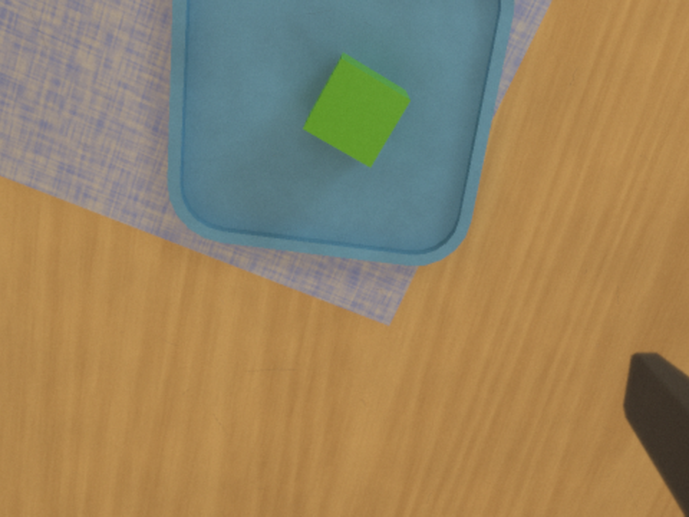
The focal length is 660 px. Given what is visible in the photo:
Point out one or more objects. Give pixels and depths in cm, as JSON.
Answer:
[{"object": "block", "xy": [356, 111], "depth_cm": 32.6}, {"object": "tray", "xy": [303, 181], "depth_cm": 38.0}]

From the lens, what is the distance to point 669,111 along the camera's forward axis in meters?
0.365

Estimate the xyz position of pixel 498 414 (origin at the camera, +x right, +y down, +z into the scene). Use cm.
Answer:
(10.3, 10.4, 44.0)

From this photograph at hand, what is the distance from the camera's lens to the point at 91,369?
0.432 metres

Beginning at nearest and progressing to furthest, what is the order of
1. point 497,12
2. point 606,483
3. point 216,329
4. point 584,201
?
1. point 497,12
2. point 584,201
3. point 216,329
4. point 606,483

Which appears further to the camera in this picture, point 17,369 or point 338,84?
point 17,369

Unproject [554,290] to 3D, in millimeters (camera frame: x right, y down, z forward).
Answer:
(131, 20, 407)

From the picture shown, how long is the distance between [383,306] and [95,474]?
9.16 inches

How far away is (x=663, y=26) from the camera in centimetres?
34.9

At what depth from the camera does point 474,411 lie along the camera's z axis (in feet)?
1.443

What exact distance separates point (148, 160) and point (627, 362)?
0.323m

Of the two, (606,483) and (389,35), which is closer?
(389,35)

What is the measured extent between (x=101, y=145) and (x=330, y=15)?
147mm

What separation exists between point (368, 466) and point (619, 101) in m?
0.284

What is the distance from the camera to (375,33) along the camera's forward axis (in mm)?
350

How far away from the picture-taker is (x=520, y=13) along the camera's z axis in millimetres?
348

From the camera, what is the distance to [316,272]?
1.325ft

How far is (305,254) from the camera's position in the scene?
40.0 centimetres
